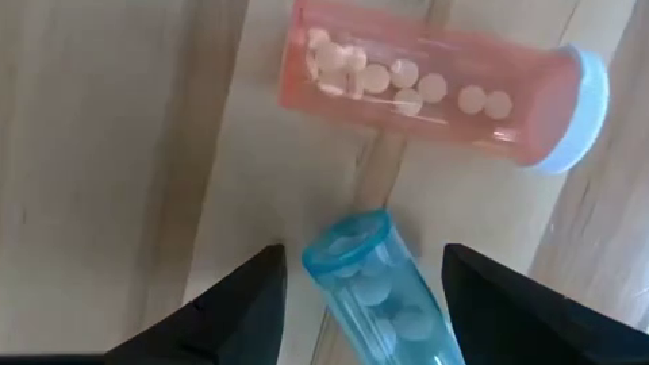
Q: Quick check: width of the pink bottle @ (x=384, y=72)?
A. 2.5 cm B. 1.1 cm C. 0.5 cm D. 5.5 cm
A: A
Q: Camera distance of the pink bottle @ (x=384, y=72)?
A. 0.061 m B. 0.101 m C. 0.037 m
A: B
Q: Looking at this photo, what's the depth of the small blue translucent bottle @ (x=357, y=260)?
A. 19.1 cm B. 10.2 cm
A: B
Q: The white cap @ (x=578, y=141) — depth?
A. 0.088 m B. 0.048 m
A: A
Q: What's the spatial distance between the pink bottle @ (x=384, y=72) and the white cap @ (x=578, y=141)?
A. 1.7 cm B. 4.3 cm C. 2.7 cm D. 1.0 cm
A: B
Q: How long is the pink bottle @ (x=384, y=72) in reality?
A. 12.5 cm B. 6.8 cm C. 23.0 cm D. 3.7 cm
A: B
